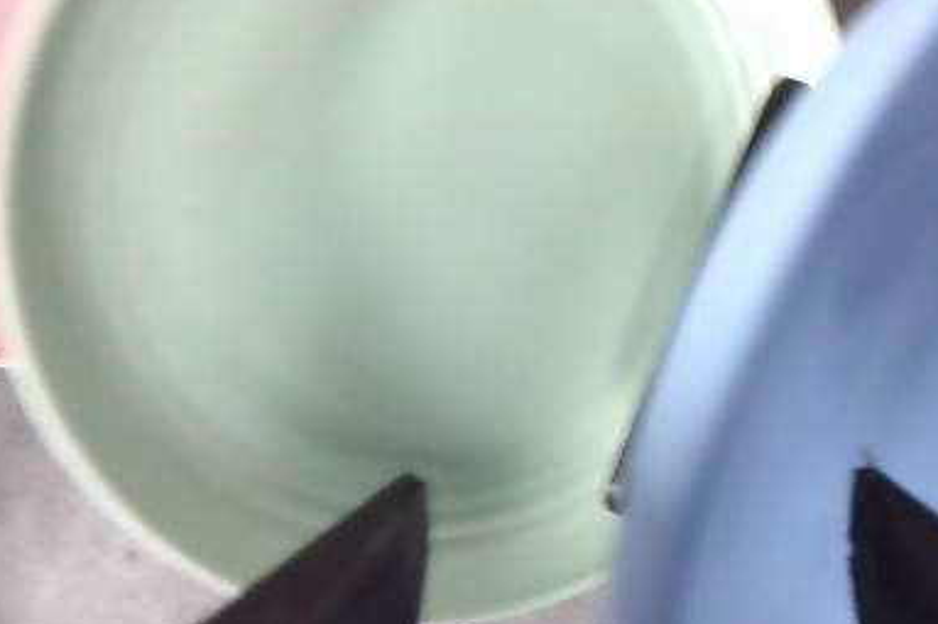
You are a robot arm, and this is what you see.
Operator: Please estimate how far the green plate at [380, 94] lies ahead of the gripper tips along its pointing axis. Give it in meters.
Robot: To be level with the green plate at [380, 94], the gripper must still advance 0.159 metres.
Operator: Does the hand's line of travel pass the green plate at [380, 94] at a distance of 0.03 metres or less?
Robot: no
